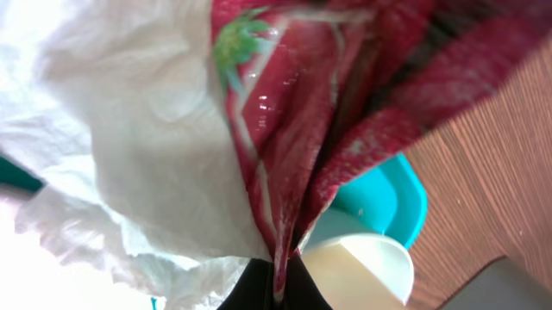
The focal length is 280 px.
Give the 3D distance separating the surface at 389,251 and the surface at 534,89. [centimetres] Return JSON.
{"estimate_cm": 18.4}
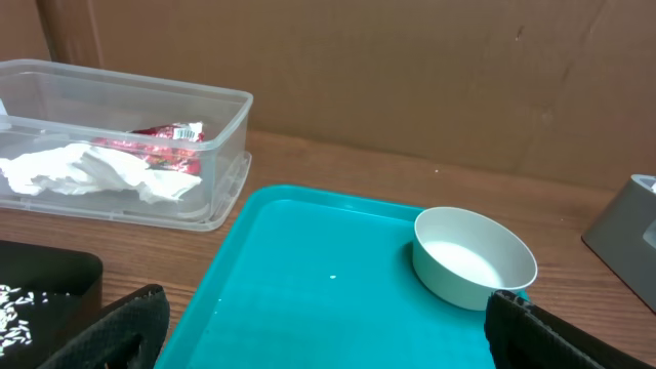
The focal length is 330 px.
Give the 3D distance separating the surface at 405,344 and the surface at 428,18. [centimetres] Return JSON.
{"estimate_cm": 45.3}
